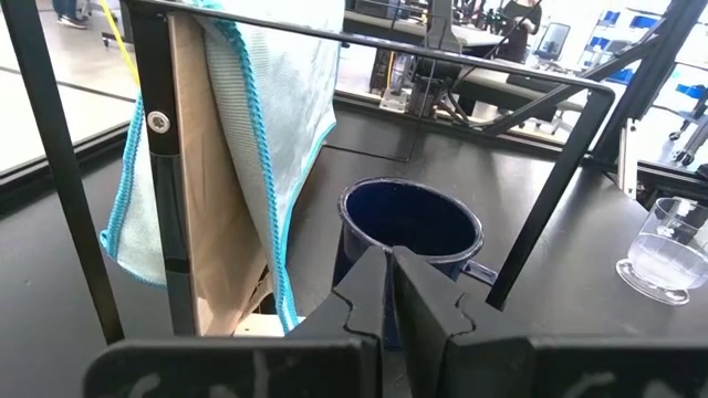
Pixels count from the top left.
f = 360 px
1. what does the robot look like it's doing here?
reaching to grasp a mug
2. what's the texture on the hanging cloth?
fine woven texture with stitched blue edging
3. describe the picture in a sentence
A black gripper is in front of a dark blue mug on a dark tabletop, with a light cloth with blue edging draped over a board on the left, a clear glass on the right, and a workspace in the background.
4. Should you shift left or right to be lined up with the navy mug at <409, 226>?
right
